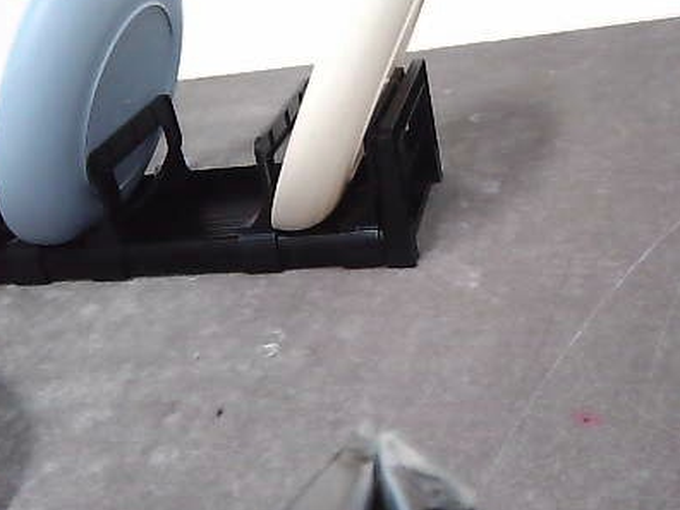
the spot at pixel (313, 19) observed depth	78.6 cm.
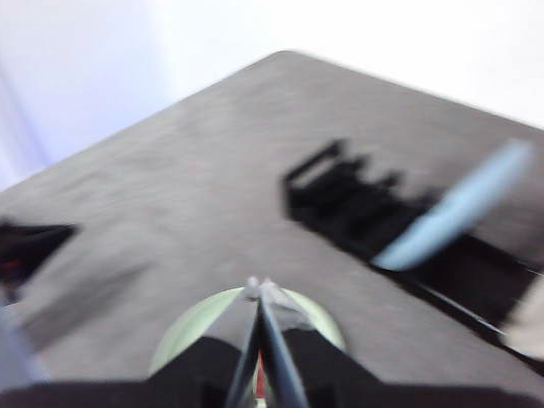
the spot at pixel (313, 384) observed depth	7.8 cm.
